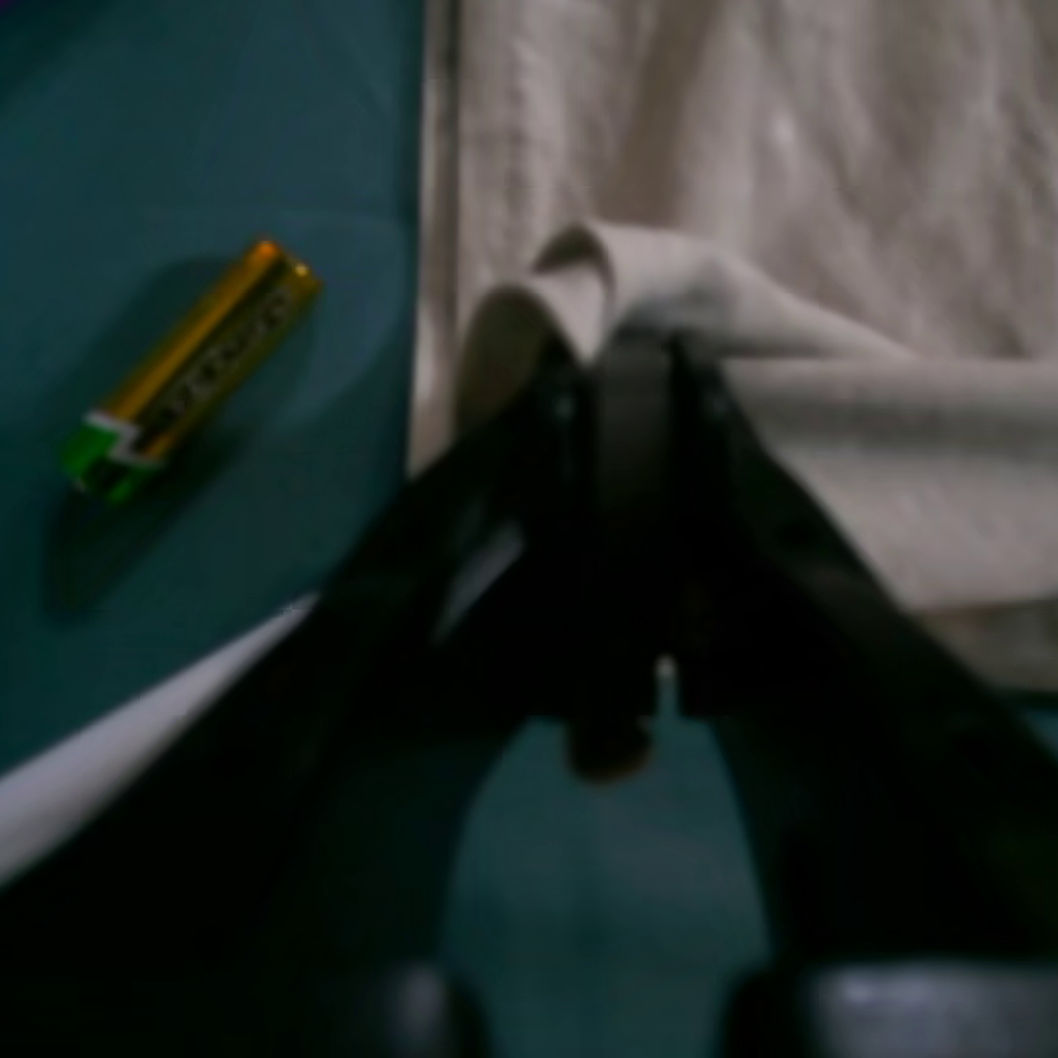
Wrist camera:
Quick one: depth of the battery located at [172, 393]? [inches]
5.7 in
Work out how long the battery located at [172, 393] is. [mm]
50 mm
